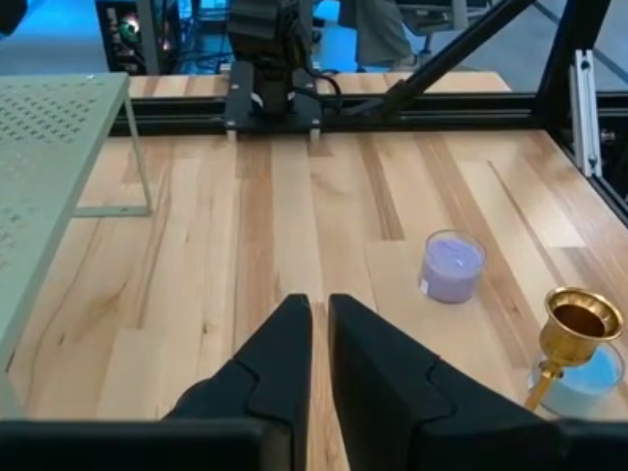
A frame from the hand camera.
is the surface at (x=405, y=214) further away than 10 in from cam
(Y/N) Y
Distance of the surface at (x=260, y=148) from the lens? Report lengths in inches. 25.7
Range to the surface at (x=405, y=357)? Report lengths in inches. 3.0
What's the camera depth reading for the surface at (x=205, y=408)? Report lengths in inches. 2.4
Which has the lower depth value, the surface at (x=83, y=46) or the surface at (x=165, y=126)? surface at (x=165, y=126)
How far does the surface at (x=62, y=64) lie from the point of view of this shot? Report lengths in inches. 109.4
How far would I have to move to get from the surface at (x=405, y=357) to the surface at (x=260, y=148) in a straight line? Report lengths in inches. 23.5
